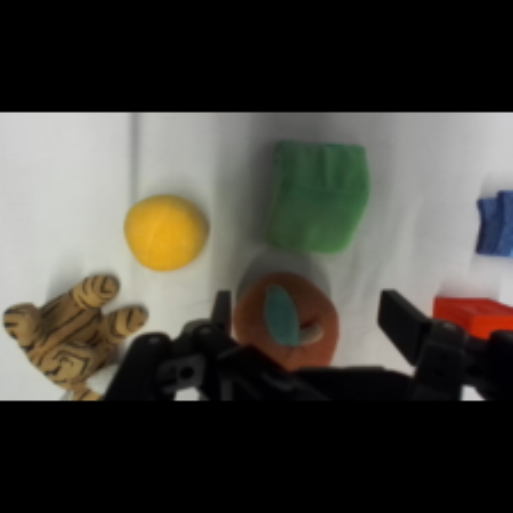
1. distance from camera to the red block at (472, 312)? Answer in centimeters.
23.9 cm.
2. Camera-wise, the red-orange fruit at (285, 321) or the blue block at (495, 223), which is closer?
The red-orange fruit.
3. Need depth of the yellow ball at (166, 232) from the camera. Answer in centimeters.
21.6 cm.
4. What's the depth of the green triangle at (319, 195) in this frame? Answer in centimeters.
22.6 cm.
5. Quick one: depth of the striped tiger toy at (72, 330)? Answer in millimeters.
250 mm.
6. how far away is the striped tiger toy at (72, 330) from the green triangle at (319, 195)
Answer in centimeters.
24.8 cm.
